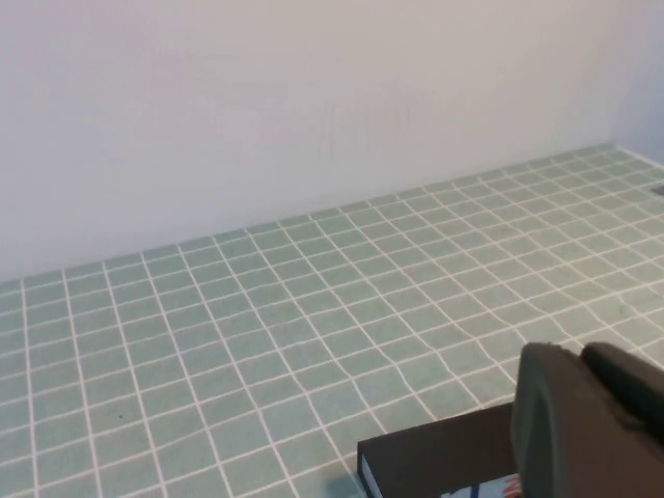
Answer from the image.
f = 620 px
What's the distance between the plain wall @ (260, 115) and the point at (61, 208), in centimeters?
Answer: About 25.2cm.
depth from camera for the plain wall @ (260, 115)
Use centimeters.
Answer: About 75.0cm.
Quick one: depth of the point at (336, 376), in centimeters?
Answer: About 60.4cm.
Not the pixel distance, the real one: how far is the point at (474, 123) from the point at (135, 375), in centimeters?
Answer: About 56.6cm.
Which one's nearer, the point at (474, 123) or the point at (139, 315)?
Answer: The point at (139, 315).
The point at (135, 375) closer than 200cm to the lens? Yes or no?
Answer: Yes.
